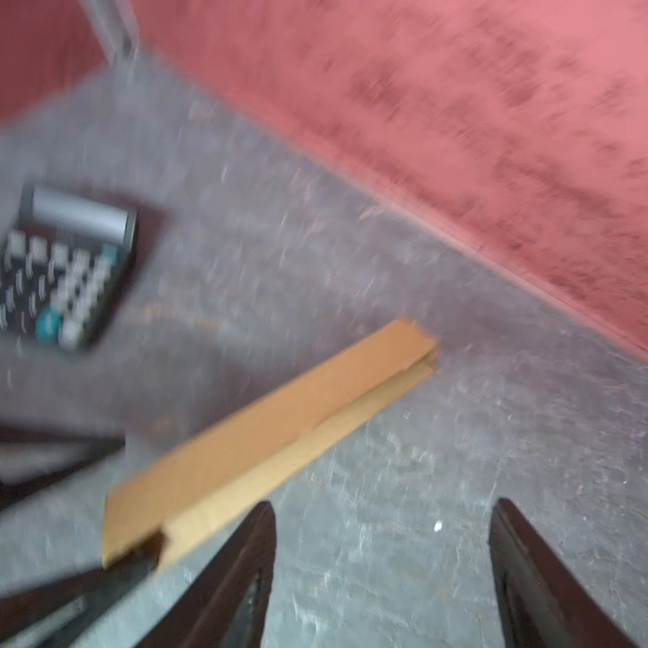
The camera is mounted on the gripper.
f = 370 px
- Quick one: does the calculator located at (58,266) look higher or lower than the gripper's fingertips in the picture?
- The calculator located at (58,266) is higher in the picture.
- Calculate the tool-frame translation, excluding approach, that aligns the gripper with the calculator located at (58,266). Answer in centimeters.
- Move the gripper 30.7 cm to the left and 3.3 cm down.
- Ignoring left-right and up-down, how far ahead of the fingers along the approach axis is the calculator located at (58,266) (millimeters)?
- About 277 mm.
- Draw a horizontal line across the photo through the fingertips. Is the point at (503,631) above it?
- No.
